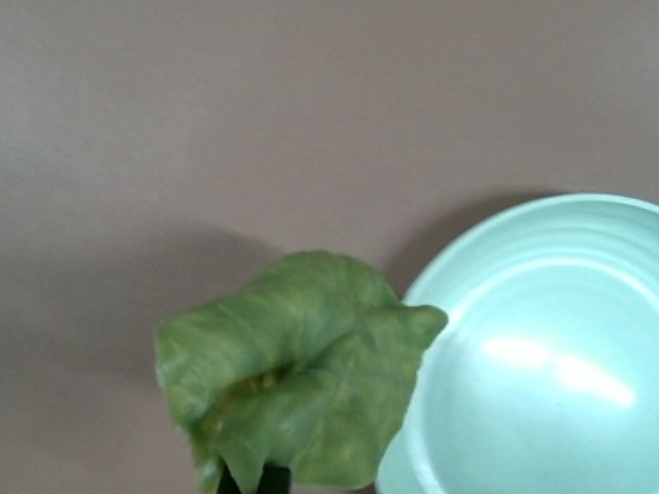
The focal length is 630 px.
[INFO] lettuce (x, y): (291, 374)
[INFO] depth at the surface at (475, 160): 31 cm
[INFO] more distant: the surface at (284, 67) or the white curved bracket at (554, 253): can't see any white curved bracket
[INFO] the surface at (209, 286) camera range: 28 cm
